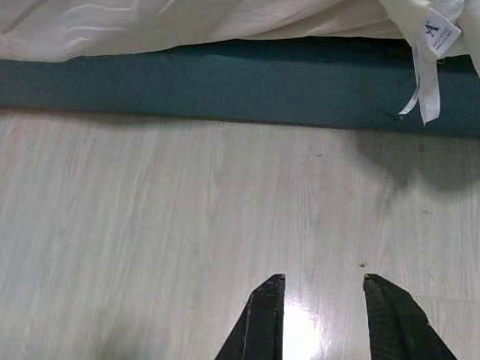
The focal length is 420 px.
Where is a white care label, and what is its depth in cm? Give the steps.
Position in the image: (441, 33)
Edges: (424, 24), (451, 44)
Span in pixels = sqrt((451 - 424)^2 + (44 - 24)^2) = 34 px
Real span ≈ 3.1 cm
Depth = focal length * real span / span in pixels = 420 * 3.1 / 34 = 38.3 cm
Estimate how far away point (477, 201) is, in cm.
72.5
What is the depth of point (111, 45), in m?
0.597
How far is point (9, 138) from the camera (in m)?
0.808
